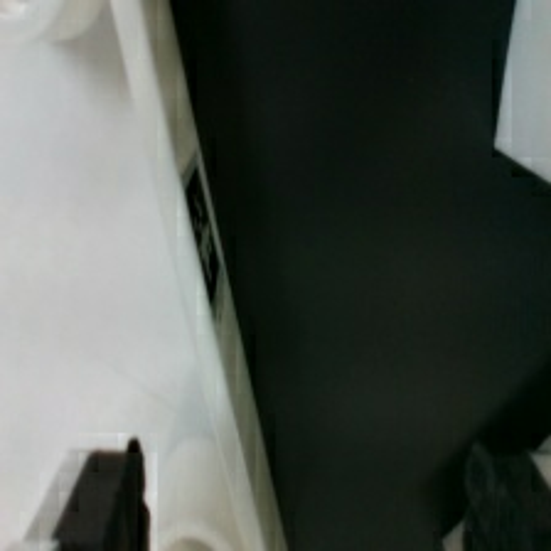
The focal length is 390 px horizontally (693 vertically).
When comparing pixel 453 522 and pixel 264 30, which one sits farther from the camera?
pixel 453 522

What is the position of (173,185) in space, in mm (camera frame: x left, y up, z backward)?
(34, 16, -126)

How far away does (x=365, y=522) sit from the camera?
6.23 inches

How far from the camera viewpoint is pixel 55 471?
149 millimetres

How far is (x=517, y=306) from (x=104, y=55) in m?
0.148

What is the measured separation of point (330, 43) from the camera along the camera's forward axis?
12.1 cm

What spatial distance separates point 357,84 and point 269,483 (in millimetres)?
90

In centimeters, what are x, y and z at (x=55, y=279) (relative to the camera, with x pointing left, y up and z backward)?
(7.7, -0.2, -13.4)

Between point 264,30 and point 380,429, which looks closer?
point 264,30

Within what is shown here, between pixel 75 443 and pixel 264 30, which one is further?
pixel 75 443

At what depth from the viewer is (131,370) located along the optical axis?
14.2 centimetres

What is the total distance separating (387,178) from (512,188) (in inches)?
1.69

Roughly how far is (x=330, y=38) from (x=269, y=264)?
46 millimetres

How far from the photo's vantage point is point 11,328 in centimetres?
13.7

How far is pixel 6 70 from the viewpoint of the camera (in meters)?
0.120

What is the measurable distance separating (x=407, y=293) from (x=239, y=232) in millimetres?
61

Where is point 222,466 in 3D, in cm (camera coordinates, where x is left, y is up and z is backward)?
(2.1, -4.1, -14.5)

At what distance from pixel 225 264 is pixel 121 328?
0.039 meters

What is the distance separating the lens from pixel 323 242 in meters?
0.134

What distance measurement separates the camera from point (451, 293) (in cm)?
13.9

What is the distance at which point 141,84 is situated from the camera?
0.121m
